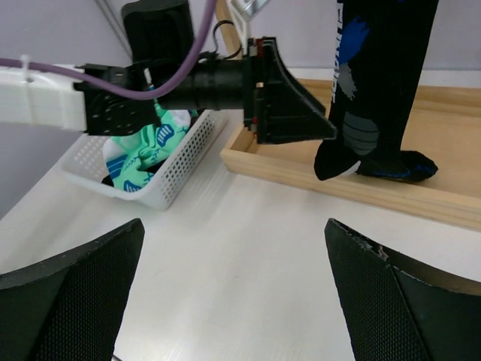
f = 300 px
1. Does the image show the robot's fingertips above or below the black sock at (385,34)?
below
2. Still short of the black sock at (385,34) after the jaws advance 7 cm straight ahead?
yes
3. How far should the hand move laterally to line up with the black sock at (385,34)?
11.7 cm right
